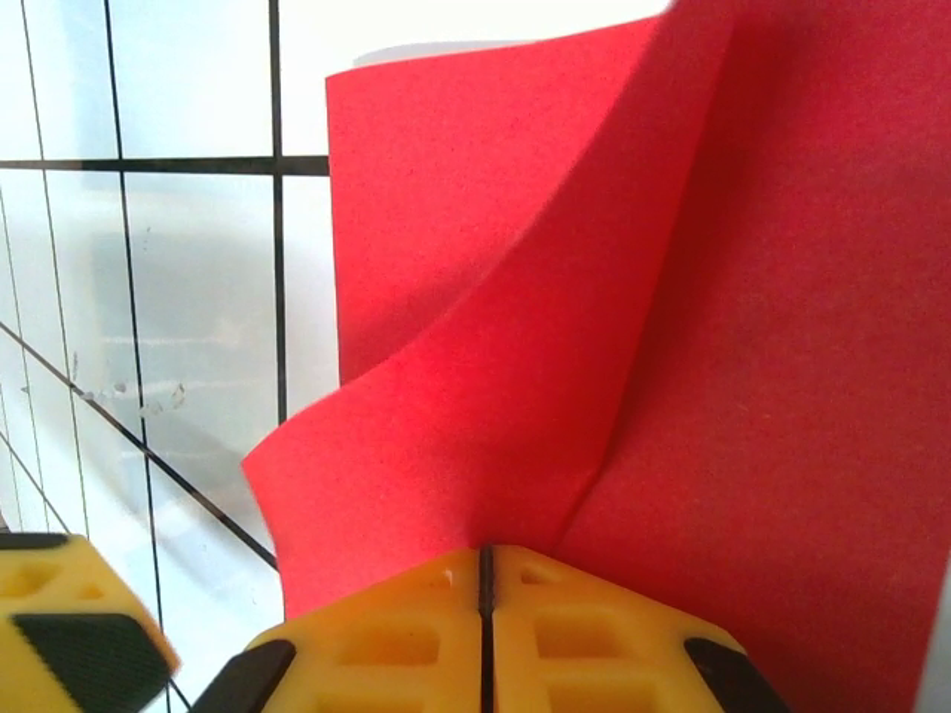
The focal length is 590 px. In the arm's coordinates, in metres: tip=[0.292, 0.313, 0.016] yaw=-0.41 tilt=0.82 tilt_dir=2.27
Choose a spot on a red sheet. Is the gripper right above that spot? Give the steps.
Red sheet: at (737, 459)
Where the gripper would land: (506, 569)
Gap right in the picture ≈ 0.036 m
Gap up in the picture ≈ 0.025 m
Picture right, in the arm's axes = (cos(yaw), sin(yaw)) = (cos(-0.41), sin(-0.41)) = (0.917, -0.399)
Picture up, in the arm's axes = (-sin(yaw), cos(yaw)) = (0.399, 0.917)
Move = gap right × picture right + gap up × picture up = 0.036 × (0.917, -0.399) + 0.025 × (0.399, 0.917) = (0.043, 0.009) m
Target = tip + move = (0.292, 0.313) + (0.043, 0.009) = (0.335, 0.322) m
Distance to move = √(0.043² + 0.009²) = 0.044 m
Lined up (within 0.02 m)? 0.044 ≥ 0.02, so no
